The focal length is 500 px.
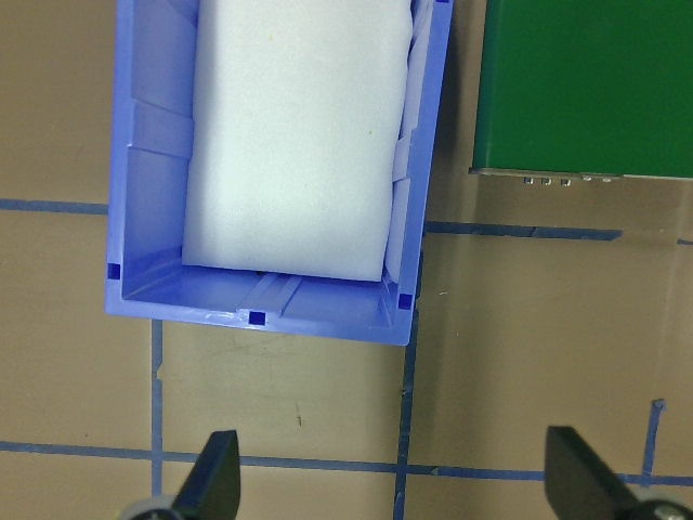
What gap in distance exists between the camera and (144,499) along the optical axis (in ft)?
1.641

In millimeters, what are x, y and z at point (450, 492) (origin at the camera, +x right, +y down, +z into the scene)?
(98, 228, 493)

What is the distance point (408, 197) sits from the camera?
318 millimetres

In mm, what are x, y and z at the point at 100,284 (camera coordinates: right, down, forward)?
(-236, 22, 471)

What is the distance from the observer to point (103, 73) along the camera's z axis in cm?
44.3

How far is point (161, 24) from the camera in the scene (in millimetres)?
347

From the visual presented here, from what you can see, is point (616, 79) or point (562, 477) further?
point (616, 79)

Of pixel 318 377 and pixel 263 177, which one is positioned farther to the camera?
pixel 318 377

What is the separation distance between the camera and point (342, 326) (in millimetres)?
334

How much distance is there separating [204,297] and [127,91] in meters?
0.144

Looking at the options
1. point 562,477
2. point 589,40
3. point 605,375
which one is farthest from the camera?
point 605,375

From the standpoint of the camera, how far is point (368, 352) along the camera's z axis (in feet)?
1.557

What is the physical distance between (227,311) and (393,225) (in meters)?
0.149

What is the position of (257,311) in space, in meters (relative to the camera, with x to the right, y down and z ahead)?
(-0.062, 0.034, 0.331)

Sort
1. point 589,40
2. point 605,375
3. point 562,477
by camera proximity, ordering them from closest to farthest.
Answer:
point 562,477 → point 589,40 → point 605,375

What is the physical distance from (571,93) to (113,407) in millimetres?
491

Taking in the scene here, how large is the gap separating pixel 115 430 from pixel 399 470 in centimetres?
28.2

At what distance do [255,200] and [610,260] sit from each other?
0.323 m

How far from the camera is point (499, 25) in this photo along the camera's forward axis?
36.5cm

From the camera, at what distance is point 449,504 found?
0.495 m

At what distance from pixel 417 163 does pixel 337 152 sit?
0.117 m

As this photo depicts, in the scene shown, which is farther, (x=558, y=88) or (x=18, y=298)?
(x=18, y=298)

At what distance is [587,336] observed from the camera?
467 millimetres
